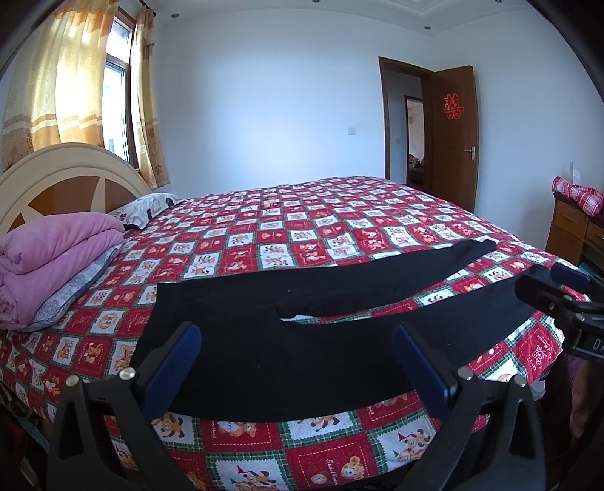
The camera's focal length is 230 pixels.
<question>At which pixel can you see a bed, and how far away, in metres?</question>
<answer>321,223, 0.796 m</answer>
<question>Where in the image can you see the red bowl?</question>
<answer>Not in frame.</answer>
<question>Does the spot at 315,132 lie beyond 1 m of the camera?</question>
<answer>Yes.</answer>
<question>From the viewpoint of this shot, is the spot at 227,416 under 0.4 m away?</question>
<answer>Yes.</answer>
